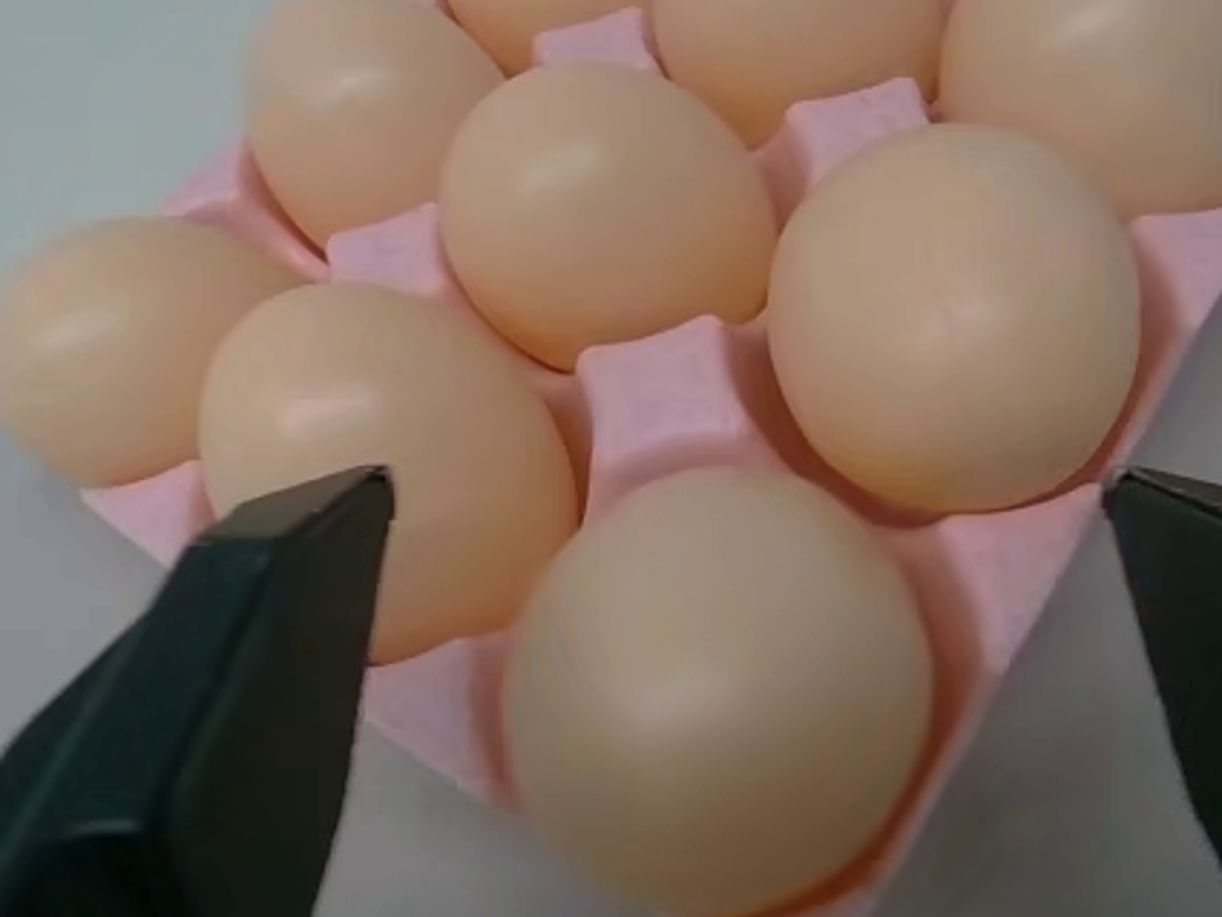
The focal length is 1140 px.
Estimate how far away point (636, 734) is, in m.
0.093
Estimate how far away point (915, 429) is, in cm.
11.3
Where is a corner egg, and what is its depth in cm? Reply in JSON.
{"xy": [714, 688], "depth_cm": 9.2}
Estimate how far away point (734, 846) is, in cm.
9.3
